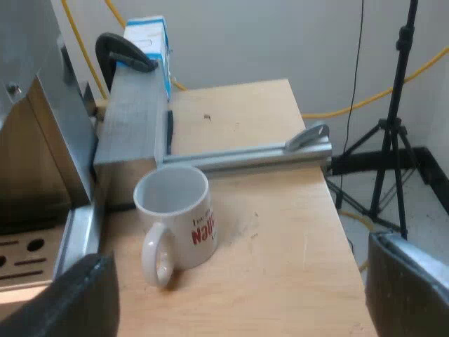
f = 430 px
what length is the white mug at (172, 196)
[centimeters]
11.8 cm.

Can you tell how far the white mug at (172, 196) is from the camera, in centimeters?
50.0 cm.

